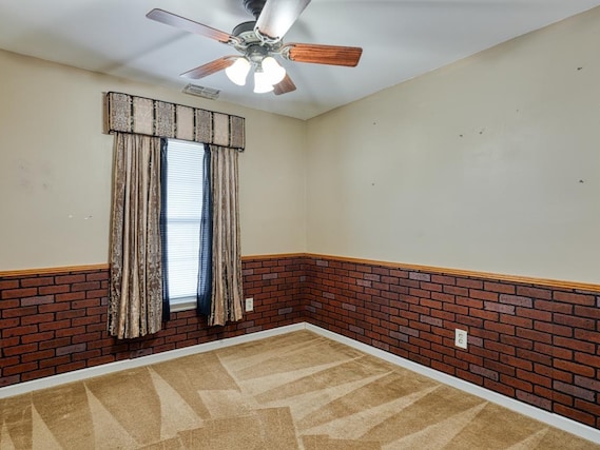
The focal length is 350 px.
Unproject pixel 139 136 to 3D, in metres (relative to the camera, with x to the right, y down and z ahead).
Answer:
(-1.36, -0.75, 2.93)

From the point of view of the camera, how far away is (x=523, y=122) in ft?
7.54

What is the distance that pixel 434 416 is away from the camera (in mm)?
2241

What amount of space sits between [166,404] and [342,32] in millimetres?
2733

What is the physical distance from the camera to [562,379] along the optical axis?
2.14m

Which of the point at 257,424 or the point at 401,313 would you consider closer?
the point at 257,424

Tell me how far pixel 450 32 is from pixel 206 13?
60.7 inches

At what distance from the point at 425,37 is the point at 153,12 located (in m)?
1.70

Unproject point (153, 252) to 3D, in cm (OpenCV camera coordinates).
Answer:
(-126, 23, 297)

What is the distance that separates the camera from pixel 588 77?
203 cm

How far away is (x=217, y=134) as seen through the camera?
133 inches

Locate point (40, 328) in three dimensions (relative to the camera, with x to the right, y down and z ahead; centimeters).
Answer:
(-193, 77, 256)

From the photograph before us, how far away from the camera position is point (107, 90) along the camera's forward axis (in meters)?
2.85

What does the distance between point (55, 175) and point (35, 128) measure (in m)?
0.36

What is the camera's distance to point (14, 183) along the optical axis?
8.16ft

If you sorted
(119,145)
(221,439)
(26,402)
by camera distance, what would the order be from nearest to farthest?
(221,439) → (26,402) → (119,145)

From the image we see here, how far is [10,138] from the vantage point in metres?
2.47

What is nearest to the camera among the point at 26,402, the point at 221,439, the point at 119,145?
the point at 221,439

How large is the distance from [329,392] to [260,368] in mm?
688

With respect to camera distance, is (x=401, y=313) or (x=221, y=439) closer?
(x=221, y=439)

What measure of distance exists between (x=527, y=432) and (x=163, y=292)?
111 inches

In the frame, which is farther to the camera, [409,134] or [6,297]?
[409,134]

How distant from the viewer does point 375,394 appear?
2.51 metres
